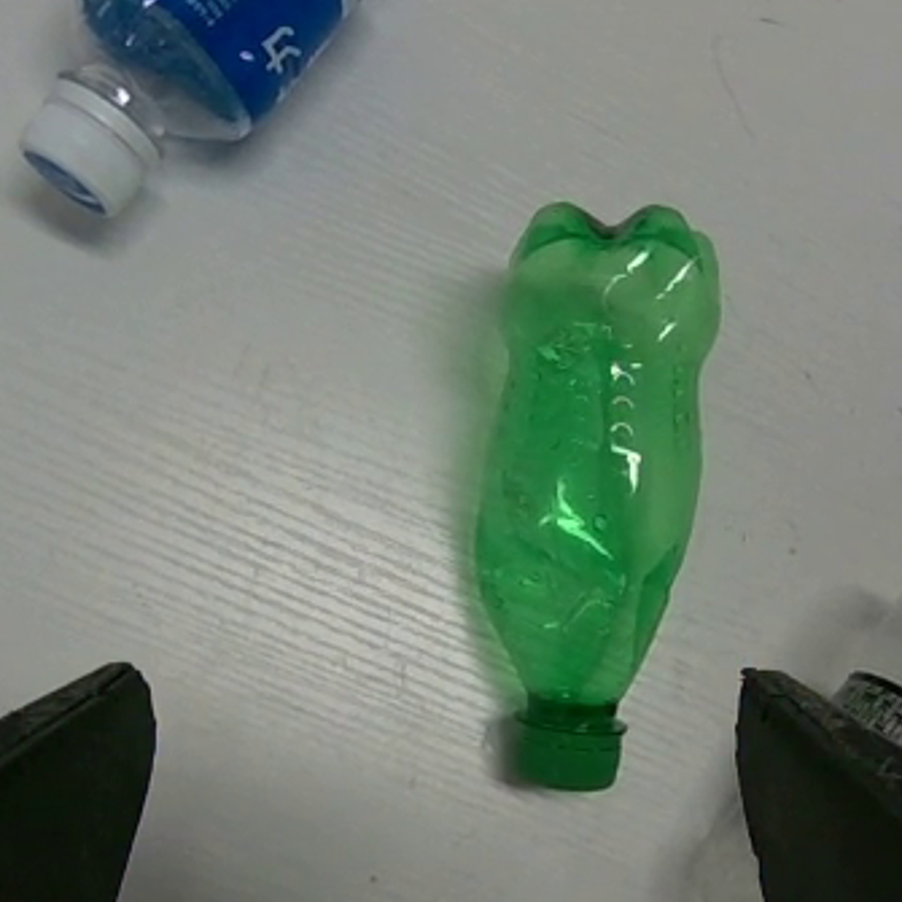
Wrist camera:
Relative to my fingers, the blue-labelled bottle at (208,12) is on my left.
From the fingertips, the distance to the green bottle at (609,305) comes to 16 centimeters.
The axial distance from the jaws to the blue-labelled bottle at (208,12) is 20 centimeters.
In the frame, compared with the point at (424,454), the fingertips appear lower.
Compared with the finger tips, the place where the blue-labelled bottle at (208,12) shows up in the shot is higher.
